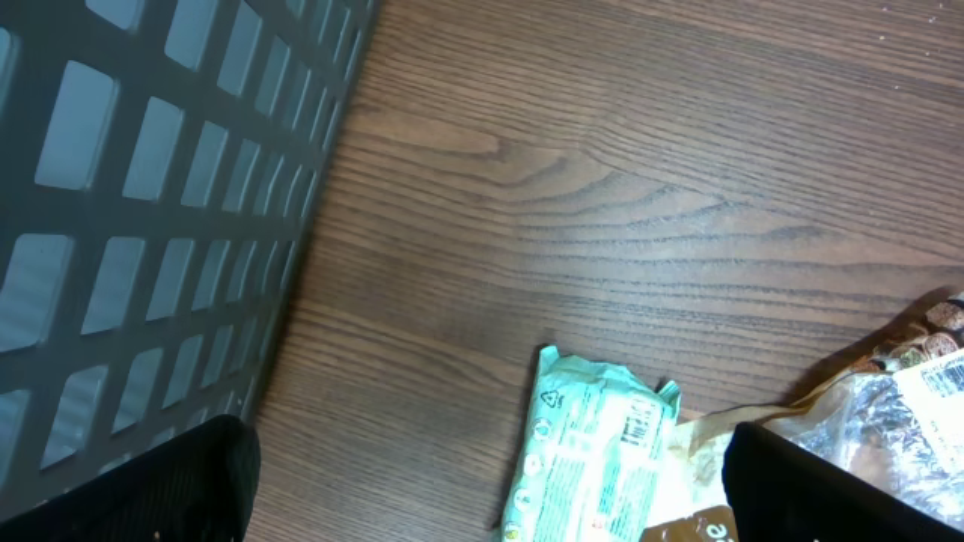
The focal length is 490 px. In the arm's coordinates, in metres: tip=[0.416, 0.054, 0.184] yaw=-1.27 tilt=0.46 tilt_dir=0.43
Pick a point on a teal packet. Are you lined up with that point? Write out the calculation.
Teal packet: pixel (600, 422)
Going straight down, the gripper lands at: (502, 331)
Gap right in the picture ≈ 0.052 m
Gap up in the picture ≈ -0.045 m
Picture right, in the arm's axes = (cos(yaw), sin(yaw)) = (cos(-1.27), sin(-1.27)) = (0.296, -0.955)
Picture up, in the arm's axes = (-sin(yaw), cos(yaw)) = (0.955, 0.296)
Move = gap right × picture right + gap up × picture up = 0.052 × (0.296, -0.955) + (-0.045) × (0.955, 0.296) = (-0.028, -0.063) m
Goal = tip + move = (0.416, 0.054) + (-0.028, -0.063) = (0.388, -0.009) m
Length of the move = √((-0.028)² + (-0.063)²) = 0.069 m
Lined up (within 0.02 m)? 0.069 ≥ 0.02, so no
